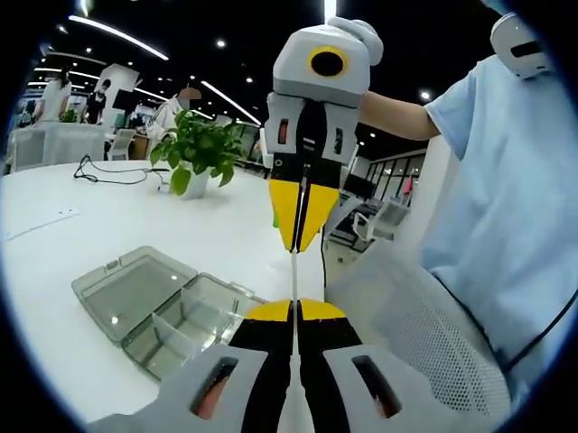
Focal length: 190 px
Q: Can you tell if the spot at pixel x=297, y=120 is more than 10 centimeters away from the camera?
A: yes
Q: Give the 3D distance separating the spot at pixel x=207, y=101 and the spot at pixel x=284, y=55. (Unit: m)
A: 5.828 meters
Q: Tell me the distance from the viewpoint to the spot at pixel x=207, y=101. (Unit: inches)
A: 170.7 inches
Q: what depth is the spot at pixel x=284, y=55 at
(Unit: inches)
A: 3.9 inches
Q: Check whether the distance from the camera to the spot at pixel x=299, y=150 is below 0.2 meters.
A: yes
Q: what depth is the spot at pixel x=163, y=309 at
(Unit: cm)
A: 14.7 centimeters
